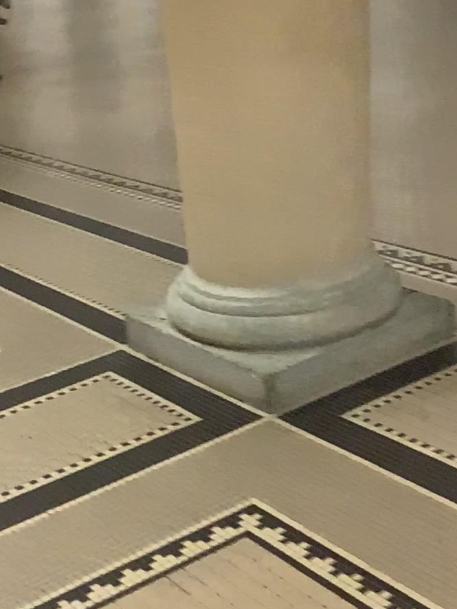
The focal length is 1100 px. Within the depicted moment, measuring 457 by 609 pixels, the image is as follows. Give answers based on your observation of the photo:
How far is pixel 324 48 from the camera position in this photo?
2.89m

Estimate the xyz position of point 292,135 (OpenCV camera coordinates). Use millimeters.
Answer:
(168, -443, 2953)

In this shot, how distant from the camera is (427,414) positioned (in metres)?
2.89

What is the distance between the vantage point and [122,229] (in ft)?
15.4

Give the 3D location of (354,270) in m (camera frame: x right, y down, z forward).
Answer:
(0.37, -0.10, 3.28)

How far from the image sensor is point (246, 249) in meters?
3.09

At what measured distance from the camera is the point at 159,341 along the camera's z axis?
3.46 metres

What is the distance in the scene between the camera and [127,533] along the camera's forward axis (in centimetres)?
246

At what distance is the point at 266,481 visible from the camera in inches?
103

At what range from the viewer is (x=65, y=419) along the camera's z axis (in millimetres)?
3029

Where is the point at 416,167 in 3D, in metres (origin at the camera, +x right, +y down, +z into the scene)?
(0.84, -0.61, 5.06)

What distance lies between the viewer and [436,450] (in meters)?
2.70
